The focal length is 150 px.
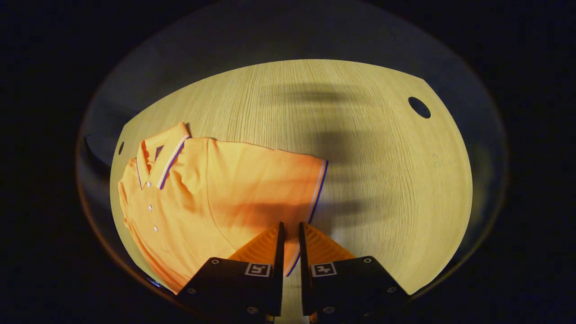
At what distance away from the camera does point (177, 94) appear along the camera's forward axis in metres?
0.221

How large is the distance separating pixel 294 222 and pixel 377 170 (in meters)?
0.109

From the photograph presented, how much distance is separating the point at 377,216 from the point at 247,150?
0.549ft

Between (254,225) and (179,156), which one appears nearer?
(254,225)

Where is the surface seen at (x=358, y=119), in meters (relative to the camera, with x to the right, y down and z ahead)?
(0.088, -0.066, 0.159)

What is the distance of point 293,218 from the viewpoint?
0.136 metres

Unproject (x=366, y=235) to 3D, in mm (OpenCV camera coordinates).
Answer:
(82, 84, 121)

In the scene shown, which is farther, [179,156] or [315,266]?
[179,156]

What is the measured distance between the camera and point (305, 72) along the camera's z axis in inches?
7.54

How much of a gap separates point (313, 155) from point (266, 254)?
0.383 feet

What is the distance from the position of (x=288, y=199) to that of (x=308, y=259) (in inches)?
2.95

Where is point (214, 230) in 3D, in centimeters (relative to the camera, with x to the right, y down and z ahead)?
(-8.4, 8.3, 13.2)

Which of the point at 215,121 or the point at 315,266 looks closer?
the point at 315,266

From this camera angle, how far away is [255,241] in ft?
0.331

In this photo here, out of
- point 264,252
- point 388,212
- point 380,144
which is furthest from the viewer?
point 380,144

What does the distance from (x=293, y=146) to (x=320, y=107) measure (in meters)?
0.070

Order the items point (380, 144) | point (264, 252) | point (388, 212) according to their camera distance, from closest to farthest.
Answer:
point (264, 252)
point (388, 212)
point (380, 144)

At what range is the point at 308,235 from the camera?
0.356 feet

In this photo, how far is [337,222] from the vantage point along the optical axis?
5.15 inches

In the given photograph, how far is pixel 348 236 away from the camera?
0.125 m

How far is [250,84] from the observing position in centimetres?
19.4

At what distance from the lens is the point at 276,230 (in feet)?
0.401
